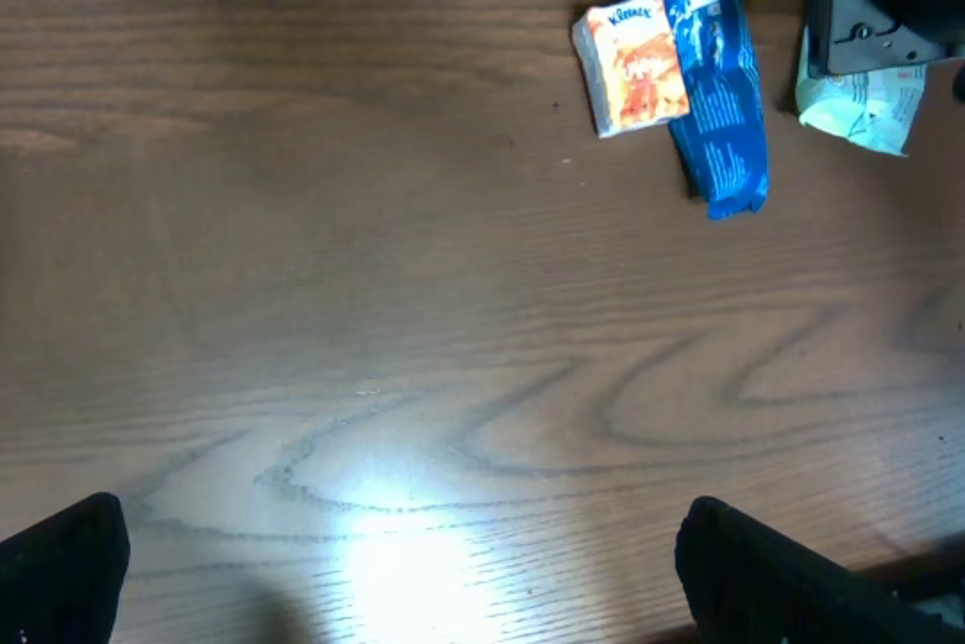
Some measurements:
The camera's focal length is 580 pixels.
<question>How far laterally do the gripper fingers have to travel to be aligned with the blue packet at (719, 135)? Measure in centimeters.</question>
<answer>Maybe 20.3cm to the right.</answer>
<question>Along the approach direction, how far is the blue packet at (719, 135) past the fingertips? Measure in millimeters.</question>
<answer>It's 310mm.</answer>
